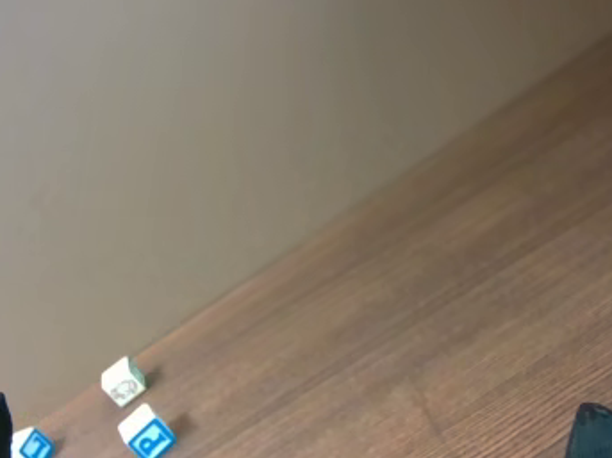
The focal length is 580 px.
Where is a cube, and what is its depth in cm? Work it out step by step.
Pixel: (145, 433)
Endpoints: (128, 415), (163, 453)
Apparent size = sqrt((163 - 128)^2 + (453 - 415)^2) = 52 px
Actual size: about 4.1 cm
Distance from the camera = focal length * actual size / apparent size = 580 * 4.1 / 52 = 45.7 cm
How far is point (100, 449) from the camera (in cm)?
51.7
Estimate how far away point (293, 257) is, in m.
0.623
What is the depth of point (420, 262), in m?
0.479
